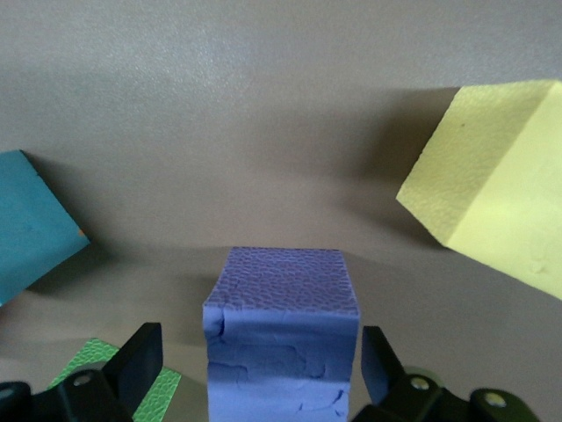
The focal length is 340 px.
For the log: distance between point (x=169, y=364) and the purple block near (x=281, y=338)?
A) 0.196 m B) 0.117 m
B)
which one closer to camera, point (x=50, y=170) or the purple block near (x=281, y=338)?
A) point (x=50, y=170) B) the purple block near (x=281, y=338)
B)
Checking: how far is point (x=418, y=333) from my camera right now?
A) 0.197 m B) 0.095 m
A)
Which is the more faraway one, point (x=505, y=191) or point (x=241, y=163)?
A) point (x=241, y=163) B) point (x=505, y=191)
A)
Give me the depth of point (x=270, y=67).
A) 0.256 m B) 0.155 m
B)
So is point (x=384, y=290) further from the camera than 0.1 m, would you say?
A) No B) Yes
B)
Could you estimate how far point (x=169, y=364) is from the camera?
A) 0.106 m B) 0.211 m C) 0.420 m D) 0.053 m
B)
